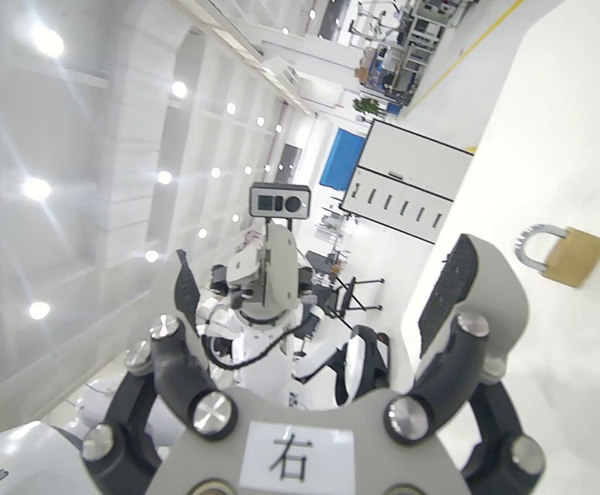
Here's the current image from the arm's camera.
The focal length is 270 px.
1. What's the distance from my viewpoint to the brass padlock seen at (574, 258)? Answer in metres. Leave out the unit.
0.196
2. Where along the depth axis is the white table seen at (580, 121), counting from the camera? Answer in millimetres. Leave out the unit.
244
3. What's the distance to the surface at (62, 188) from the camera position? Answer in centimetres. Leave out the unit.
273.4
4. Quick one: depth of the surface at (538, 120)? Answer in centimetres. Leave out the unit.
31.5
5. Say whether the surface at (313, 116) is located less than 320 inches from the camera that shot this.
yep
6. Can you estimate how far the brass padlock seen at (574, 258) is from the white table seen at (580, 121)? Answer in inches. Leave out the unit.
6.5
